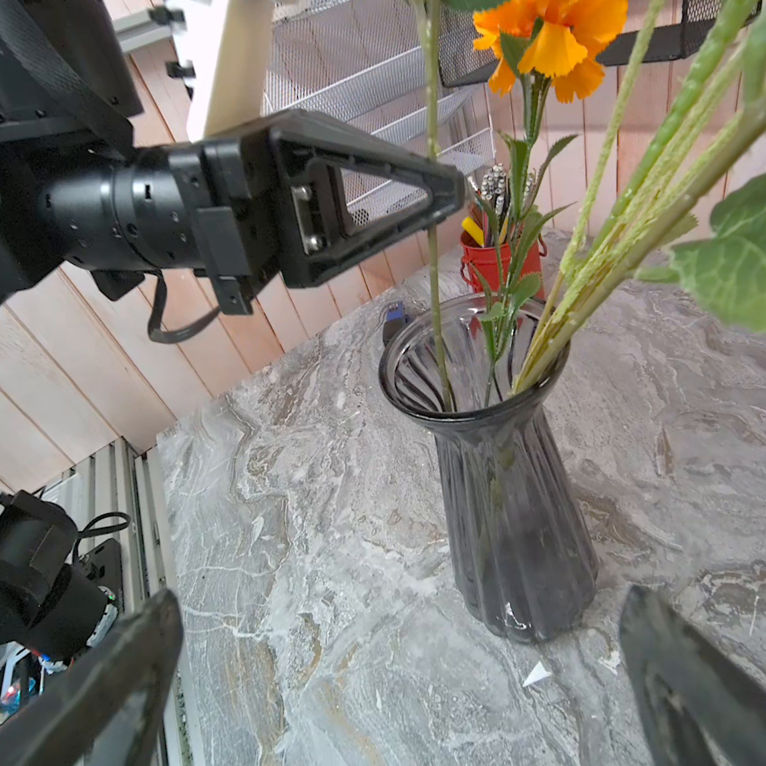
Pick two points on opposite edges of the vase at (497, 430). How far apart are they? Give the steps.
True size ≈ 22.2 cm
Edge pixels: (448, 301), (572, 627)
Size in the image = sqrt((572 - 448)^2 + (627 - 301)^2) = 349 px
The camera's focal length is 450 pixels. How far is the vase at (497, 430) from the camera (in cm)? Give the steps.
Distance from the camera = focal length * true size / size in the image = 450 * 22.2 / 349 = 28.6 cm
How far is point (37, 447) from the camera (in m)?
0.648
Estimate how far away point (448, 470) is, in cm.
25.8
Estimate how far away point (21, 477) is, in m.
0.652
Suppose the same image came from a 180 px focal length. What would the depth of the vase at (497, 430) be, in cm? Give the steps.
Distance from the camera = focal length * true size / size in the image = 180 * 22.2 / 349 = 11.4 cm
